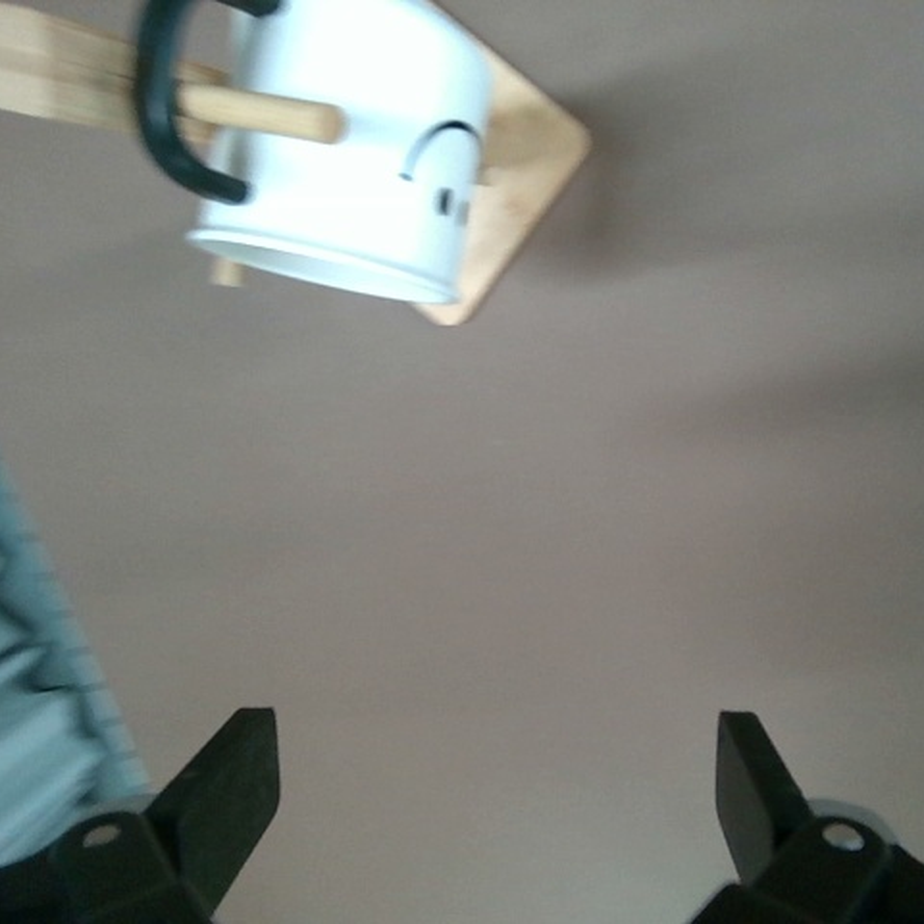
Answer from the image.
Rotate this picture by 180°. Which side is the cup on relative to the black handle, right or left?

left

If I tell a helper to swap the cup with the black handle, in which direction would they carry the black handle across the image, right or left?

right

